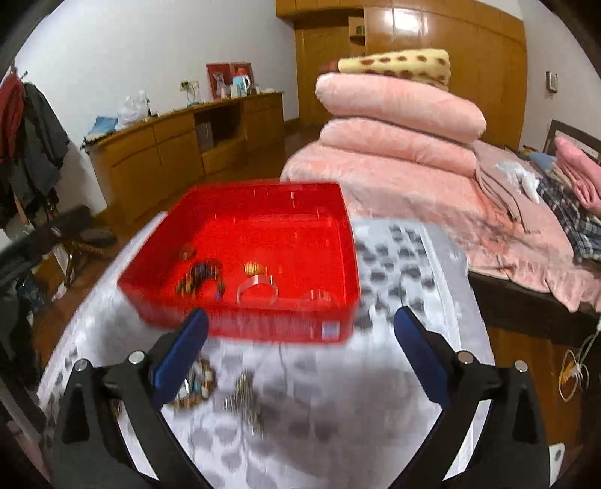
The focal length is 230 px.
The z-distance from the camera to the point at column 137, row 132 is 1073 mm.
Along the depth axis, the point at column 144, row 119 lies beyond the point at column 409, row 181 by 509 mm.
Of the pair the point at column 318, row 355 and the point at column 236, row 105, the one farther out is the point at column 236, row 105.
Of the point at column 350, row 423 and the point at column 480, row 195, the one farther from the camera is the point at column 480, row 195.
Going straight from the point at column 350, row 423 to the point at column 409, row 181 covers 674 mm.
